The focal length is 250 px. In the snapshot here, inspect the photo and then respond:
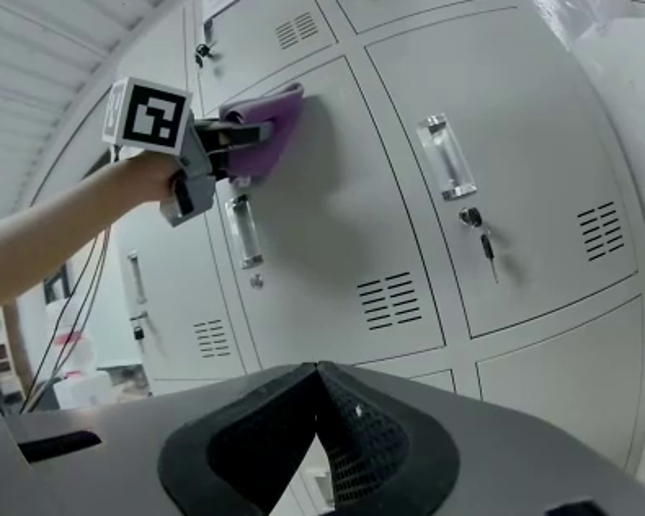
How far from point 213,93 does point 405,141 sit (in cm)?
34.6

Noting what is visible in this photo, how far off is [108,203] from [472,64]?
47.0 centimetres

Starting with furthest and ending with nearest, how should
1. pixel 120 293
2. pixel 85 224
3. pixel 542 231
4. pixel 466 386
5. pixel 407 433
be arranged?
pixel 120 293
pixel 466 386
pixel 542 231
pixel 85 224
pixel 407 433

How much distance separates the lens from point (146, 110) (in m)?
0.17

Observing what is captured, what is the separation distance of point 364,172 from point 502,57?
25.6cm

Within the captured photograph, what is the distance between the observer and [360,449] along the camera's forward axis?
0.250ft

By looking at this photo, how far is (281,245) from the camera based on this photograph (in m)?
0.33

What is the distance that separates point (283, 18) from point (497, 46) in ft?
1.15

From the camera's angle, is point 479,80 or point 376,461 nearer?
point 376,461

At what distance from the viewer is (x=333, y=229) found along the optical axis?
0.31 meters

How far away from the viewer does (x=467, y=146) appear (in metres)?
0.26

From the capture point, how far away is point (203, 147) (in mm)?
240

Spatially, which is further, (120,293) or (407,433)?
(120,293)

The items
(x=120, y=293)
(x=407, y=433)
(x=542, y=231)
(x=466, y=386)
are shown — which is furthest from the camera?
(x=120, y=293)

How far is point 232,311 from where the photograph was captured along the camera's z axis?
362 mm

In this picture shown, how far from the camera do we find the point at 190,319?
0.39 metres

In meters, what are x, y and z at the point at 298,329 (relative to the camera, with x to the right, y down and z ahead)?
(-0.033, 0.097, 0.330)

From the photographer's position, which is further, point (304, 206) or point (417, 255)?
point (304, 206)

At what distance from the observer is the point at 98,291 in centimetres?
174.0

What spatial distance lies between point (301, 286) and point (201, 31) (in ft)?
1.89

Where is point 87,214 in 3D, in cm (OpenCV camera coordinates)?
(-24.3, -4.2, 19.3)

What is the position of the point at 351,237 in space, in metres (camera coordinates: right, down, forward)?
(0.037, -0.025, 0.304)

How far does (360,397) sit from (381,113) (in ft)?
1.04
